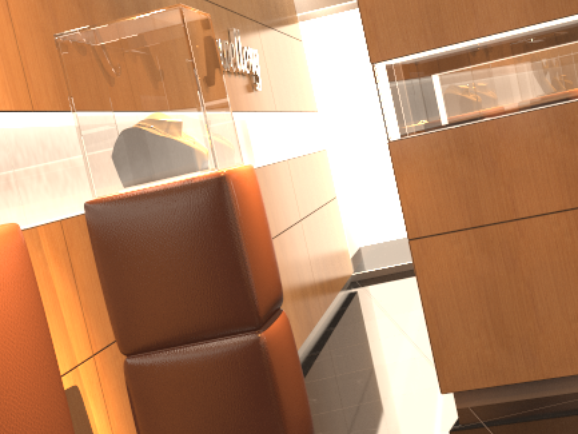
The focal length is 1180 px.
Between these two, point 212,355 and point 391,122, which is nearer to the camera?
point 212,355

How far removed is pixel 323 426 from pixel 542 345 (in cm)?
131

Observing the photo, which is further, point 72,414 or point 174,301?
point 72,414

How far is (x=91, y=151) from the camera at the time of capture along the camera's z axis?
3585mm

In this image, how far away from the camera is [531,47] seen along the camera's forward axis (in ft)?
19.0

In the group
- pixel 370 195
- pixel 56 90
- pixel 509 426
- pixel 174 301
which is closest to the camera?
pixel 174 301

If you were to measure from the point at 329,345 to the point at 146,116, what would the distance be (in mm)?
5702

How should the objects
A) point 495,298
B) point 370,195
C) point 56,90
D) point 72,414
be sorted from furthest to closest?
point 370,195 > point 495,298 > point 56,90 > point 72,414

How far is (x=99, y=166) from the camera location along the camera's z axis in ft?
11.8

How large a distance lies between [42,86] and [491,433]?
8.72 ft

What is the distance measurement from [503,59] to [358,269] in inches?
275

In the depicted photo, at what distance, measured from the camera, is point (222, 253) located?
11.5 ft

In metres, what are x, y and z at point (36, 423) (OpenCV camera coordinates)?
(-0.37, 0.30, 1.73)

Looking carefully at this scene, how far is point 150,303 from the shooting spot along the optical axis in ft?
11.7

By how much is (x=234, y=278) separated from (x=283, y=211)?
18.4 ft

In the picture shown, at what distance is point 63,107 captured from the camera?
4665mm

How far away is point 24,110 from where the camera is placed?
4.25 metres

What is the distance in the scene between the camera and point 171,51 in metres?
3.52

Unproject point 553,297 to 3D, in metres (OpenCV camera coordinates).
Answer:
(1.33, 0.40, 5.90)

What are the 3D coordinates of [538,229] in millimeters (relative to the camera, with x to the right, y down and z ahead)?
(1247, 61, 5885)

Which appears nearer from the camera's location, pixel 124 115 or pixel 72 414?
pixel 124 115

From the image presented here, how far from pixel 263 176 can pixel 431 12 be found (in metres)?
2.91

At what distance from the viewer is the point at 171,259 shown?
3537 mm
